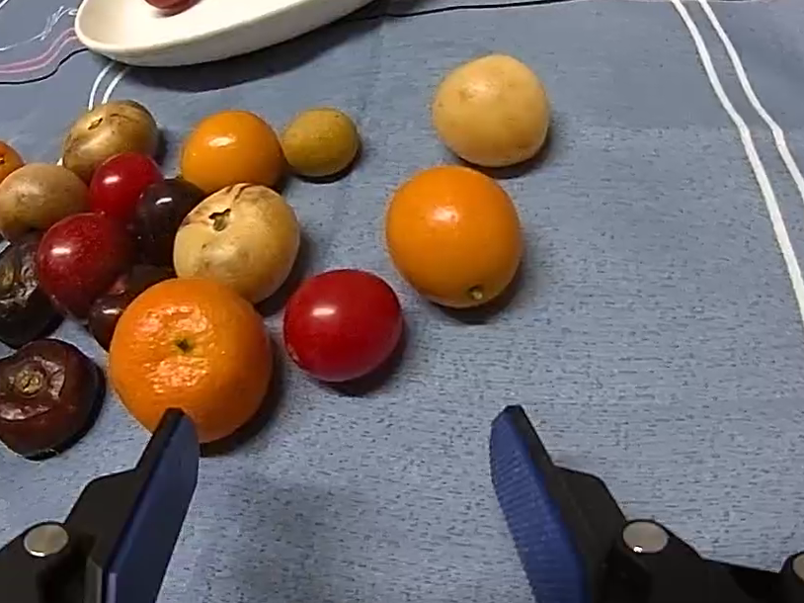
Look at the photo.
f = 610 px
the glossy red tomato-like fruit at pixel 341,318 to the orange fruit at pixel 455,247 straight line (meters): 0.03
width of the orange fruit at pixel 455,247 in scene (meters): 0.04
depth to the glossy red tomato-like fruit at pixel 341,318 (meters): 0.15
